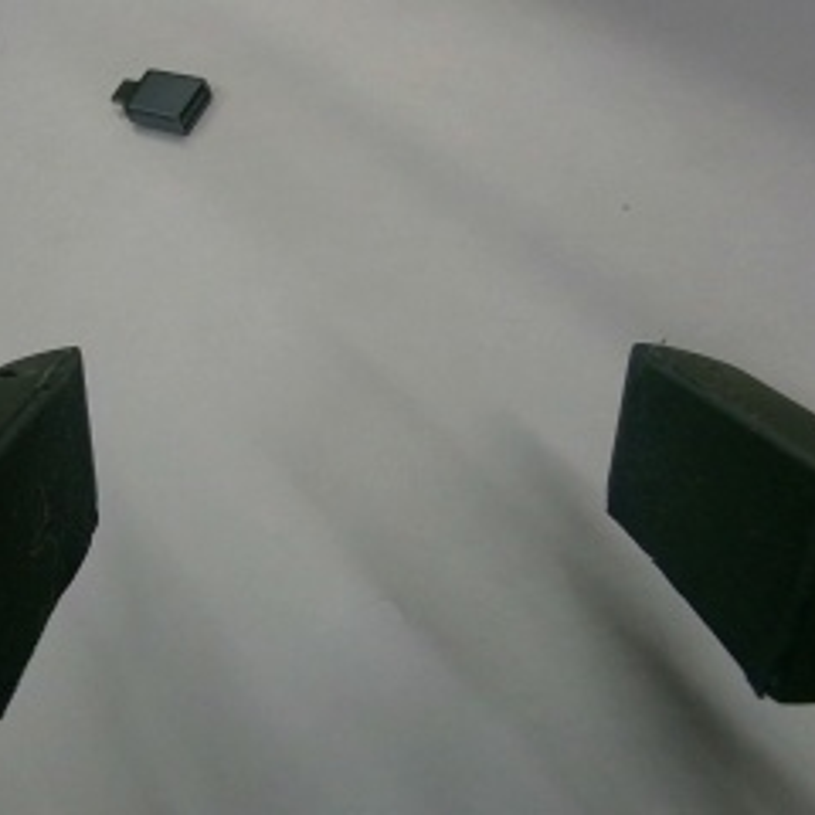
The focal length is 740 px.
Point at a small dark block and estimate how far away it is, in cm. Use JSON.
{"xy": [164, 96], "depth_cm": 18.8}
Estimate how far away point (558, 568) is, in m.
0.121
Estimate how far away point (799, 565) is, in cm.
6.9
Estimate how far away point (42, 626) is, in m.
0.085
